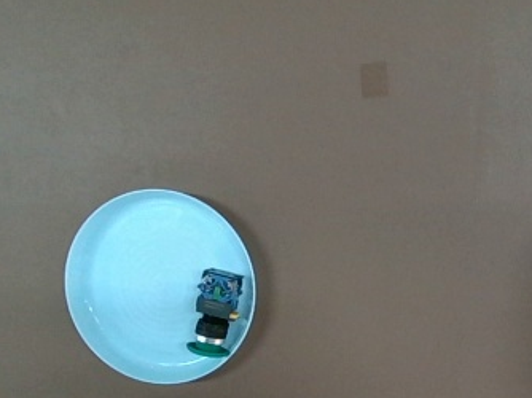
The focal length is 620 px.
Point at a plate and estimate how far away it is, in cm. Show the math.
Pixel: (142, 250)
Opposite edges: (160, 190), (160, 382)
Apparent span = 382 − 190 = 192 px
Real span ≈ 18.4 cm
Distance from the camera = focal length × real span ÷ apparent span = 620 × 18.4 ÷ 192 = 59.4 cm
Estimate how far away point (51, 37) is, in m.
0.572
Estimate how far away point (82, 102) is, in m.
0.578
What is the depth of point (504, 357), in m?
0.574
